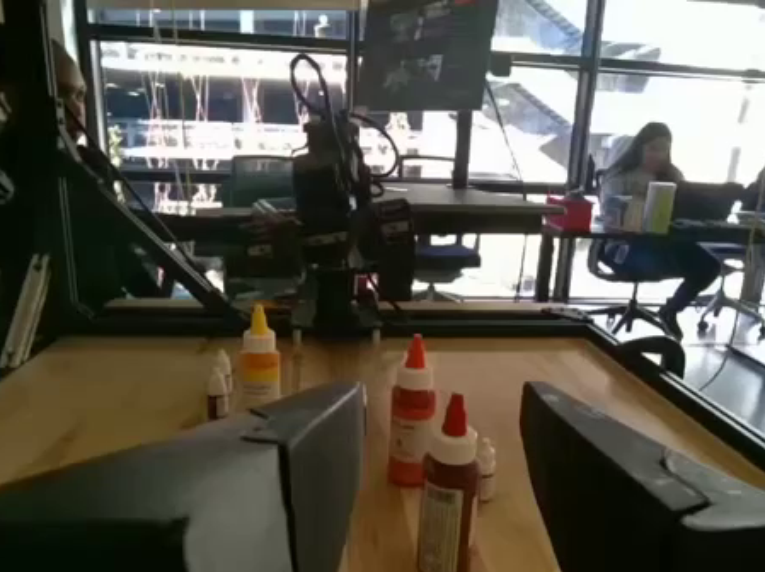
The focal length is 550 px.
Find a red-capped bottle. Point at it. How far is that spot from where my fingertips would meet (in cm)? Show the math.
Where the fingertips would meet: at (450, 402), depth: about 10.9 cm
Red-capped bottle: at (411, 394), depth: about 41.8 cm
Ahead = object depth - fingertip depth = 41.8 - 10.9 = 30.9 cm
Right of the fingertips: about 0.0 cm
Down from the fingertips: about 4.6 cm
Total distance = sqrt(ahead^2 + right^2 + down^2) = sqrt(30.9^2 + 0.0^2 + 4.6^2) = 31.2 cm
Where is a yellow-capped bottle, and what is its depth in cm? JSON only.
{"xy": [259, 358], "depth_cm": 47.8}
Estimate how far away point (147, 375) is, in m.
0.62
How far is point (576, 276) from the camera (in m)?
3.56
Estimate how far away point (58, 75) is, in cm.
66.8
